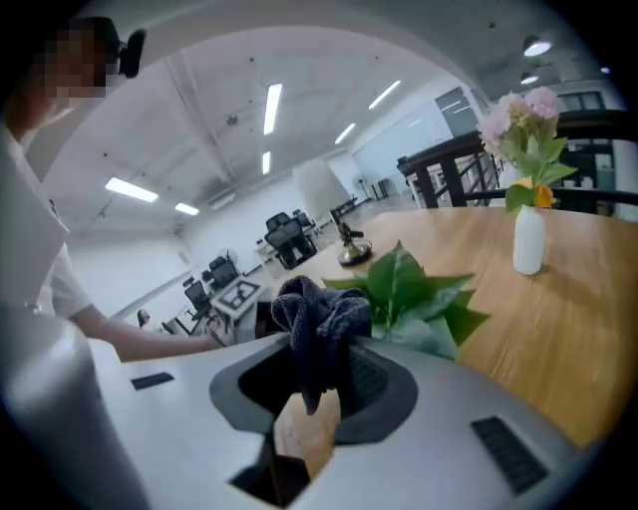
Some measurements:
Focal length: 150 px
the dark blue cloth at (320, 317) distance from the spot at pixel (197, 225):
6.29 metres.
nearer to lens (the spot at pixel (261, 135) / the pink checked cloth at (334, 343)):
No pink checked cloth in view.
